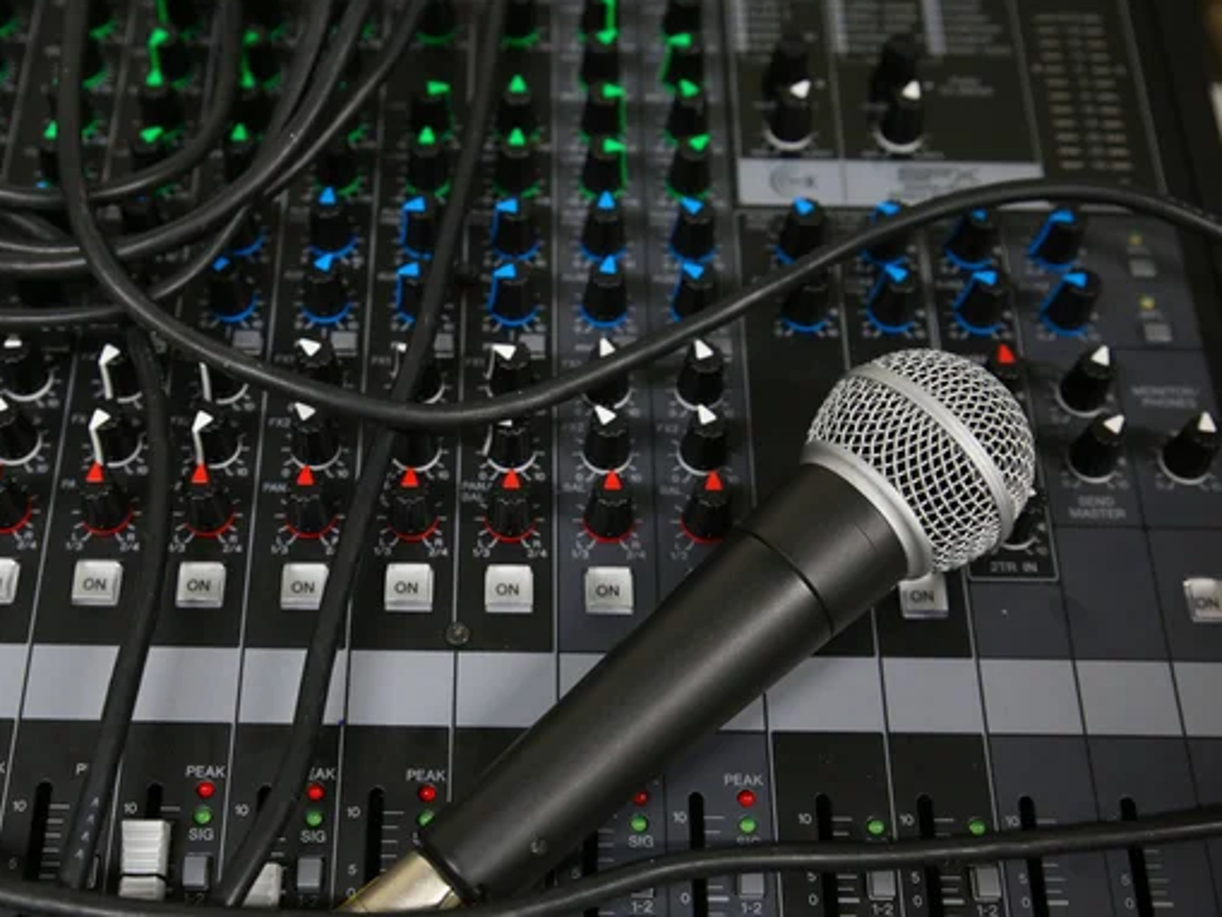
Estimate depth: the microphone near column 743, row 615.
a. 27.8 cm
b. 15.3 cm
c. 50.7 cm
d. 8.4 cm
Answer:
c
From this vantage point, how far off is the spot at column 296, row 236?
a. 232.7 cm
b. 31.0 cm
c. 60.7 cm
d. 118.8 cm
Answer:
c
What is the distance between the camera and the microphone mesh grille near column 937, row 447?
a. 385.4 cm
b. 49.8 cm
c. 98.5 cm
d. 194.9 cm
Answer:
b
In three-dimensional space, how far apart are the microphone mesh grille near column 937, row 447 and the microphone near column 743, row 615?
a. 5.7 cm
b. 15.5 cm
c. 9.4 cm
d. 3.5 cm
Answer:
a
what depth is the spot at column 867, row 529 at
a. 75.7 cm
b. 50.7 cm
Answer:
b
From the camera, how far is the spot at column 1177, row 44?
a. 64.6 cm
b. 15.1 cm
c. 31.3 cm
Answer:
a
